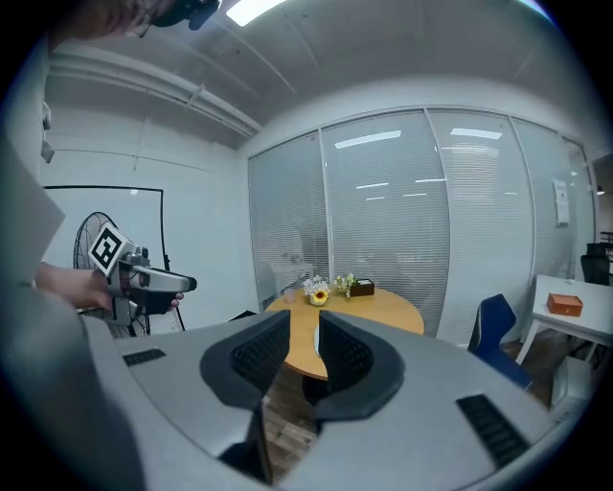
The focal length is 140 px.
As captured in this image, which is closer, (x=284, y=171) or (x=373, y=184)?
(x=373, y=184)

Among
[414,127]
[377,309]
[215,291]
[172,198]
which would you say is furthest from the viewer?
[215,291]

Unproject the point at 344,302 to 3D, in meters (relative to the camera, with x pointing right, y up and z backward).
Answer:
(0.292, -0.431, -1.007)

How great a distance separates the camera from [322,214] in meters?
1.49

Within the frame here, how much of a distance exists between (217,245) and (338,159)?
1.79 meters

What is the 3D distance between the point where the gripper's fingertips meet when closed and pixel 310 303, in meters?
1.00

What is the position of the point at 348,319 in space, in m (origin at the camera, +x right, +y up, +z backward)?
(0.030, -0.052, -0.091)

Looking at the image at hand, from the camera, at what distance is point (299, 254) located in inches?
65.50

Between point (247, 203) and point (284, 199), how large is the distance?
0.65 metres

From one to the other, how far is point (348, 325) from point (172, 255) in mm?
1867

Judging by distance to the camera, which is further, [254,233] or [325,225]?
[254,233]

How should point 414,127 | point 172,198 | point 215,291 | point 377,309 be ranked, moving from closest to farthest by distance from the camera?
point 377,309 < point 414,127 < point 172,198 < point 215,291

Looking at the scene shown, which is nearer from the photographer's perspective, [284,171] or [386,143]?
[386,143]

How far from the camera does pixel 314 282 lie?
3.459 ft

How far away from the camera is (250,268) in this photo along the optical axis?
2.04 meters

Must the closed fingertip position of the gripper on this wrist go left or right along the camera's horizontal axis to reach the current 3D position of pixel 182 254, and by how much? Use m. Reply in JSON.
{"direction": "left", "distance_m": 1.365}

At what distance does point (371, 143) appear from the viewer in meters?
1.19

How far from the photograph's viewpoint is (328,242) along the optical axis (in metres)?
1.47

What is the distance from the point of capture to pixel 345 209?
1377 millimetres

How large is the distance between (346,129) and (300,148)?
1.840 ft

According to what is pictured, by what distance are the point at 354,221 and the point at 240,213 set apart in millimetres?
1616

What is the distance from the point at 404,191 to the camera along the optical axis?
1110 millimetres

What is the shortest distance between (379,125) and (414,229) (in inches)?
42.87

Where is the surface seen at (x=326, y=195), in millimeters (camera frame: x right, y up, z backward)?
(219, 499, -1433)

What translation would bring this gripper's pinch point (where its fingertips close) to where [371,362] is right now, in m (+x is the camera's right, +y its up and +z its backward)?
(0.038, -0.001, 0.054)

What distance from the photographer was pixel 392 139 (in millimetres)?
1093

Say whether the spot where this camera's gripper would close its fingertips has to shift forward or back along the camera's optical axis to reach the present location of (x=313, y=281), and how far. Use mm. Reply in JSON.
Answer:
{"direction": "forward", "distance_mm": 951}
